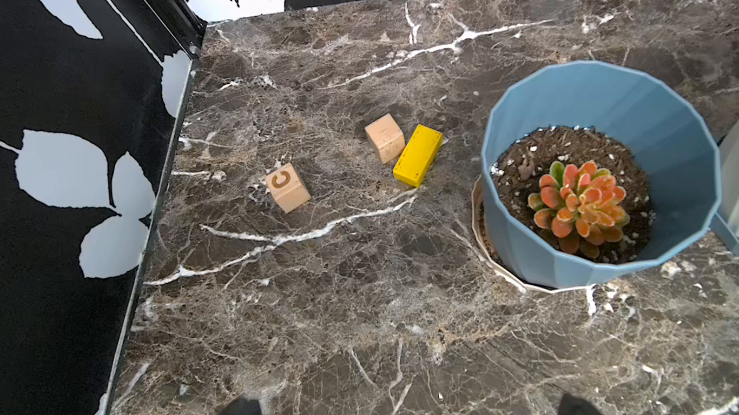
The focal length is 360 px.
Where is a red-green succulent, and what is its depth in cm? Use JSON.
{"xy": [581, 213], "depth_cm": 24.0}
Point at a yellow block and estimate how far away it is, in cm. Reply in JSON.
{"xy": [426, 139], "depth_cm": 37.1}
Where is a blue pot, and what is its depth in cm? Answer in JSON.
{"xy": [588, 94], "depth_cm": 26.7}
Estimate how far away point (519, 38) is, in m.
0.433
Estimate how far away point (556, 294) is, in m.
0.312
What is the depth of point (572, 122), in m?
0.292
